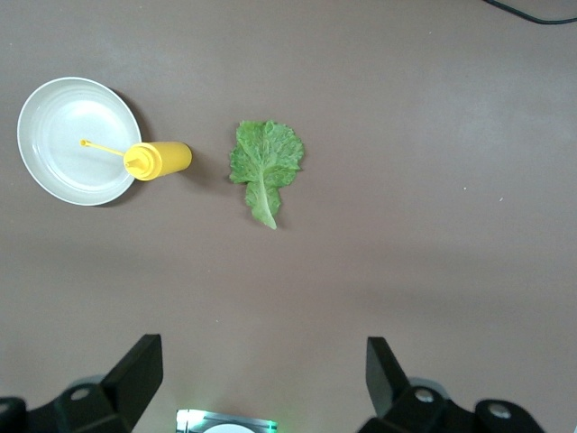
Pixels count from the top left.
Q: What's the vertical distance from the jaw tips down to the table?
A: 43.2 cm
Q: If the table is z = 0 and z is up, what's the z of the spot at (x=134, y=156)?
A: 15.6 cm
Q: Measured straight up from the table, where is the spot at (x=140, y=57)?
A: 0.0 cm
